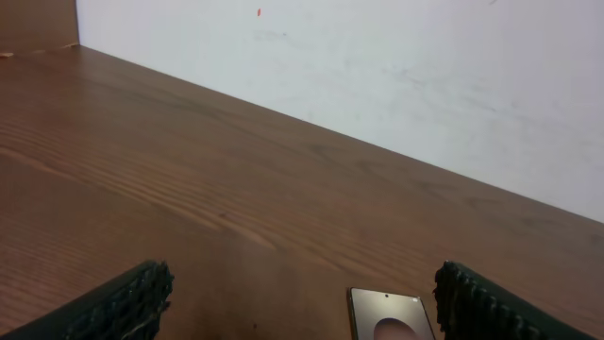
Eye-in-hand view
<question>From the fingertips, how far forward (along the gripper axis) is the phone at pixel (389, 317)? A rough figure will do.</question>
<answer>about 12 cm</answer>
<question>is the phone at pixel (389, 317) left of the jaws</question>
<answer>no</answer>
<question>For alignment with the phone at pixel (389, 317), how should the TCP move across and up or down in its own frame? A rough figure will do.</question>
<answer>8 cm right; 17 cm down</answer>
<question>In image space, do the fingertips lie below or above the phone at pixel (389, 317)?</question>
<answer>above</answer>
